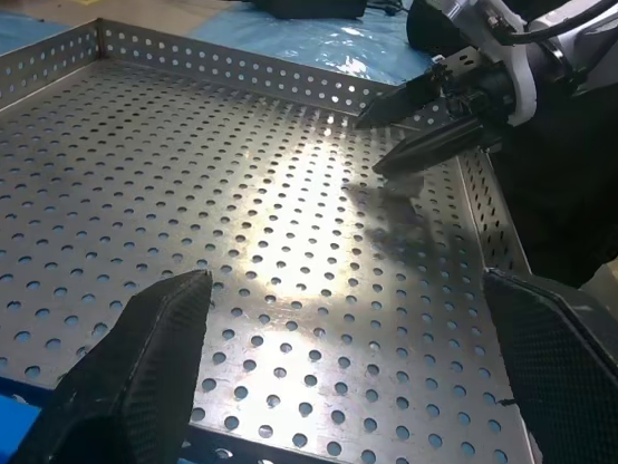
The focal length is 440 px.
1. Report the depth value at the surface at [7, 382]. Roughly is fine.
~16 cm
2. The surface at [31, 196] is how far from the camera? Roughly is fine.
~27 cm
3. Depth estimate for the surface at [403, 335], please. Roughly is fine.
~23 cm
